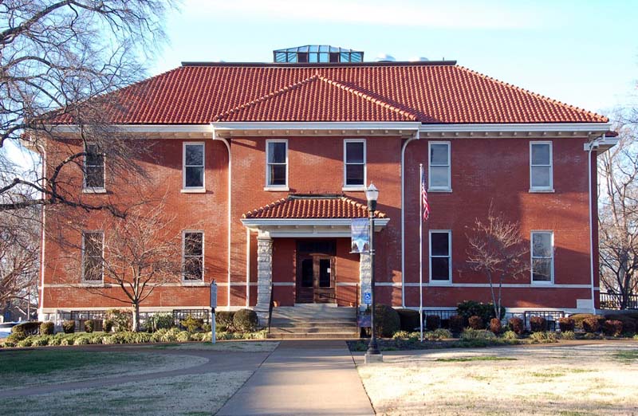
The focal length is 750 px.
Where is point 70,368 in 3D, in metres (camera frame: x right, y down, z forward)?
(-5.98, 3.87, 18.11)

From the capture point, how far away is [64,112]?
18.7 m

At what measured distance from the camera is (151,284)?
3086cm

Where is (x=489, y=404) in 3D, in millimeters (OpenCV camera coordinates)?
(2726, 3147, 12039)

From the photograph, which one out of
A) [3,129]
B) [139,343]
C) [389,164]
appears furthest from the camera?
[389,164]

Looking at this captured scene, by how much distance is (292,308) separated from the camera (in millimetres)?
29156

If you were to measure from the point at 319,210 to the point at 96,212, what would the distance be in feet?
30.0

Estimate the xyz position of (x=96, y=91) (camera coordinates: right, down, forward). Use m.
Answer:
(-5.65, -2.96, 19.06)

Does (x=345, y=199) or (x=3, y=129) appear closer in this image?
(x=3, y=129)

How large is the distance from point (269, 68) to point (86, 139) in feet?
61.4

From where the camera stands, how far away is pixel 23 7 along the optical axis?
18703 mm

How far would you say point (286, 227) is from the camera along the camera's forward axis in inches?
1118

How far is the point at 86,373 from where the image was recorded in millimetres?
17312

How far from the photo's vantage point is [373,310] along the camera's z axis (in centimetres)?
1953

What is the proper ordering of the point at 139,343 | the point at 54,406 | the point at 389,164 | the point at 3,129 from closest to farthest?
the point at 54,406 → the point at 3,129 → the point at 139,343 → the point at 389,164

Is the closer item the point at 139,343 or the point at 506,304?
the point at 139,343

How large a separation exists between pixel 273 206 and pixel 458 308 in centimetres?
826

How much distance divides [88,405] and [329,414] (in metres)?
4.12

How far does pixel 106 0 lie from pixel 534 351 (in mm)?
15391

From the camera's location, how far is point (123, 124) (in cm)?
2402

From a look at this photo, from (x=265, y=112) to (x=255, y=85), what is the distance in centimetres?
528

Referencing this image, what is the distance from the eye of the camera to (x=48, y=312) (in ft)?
101

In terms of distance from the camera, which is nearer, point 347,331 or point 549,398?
point 549,398
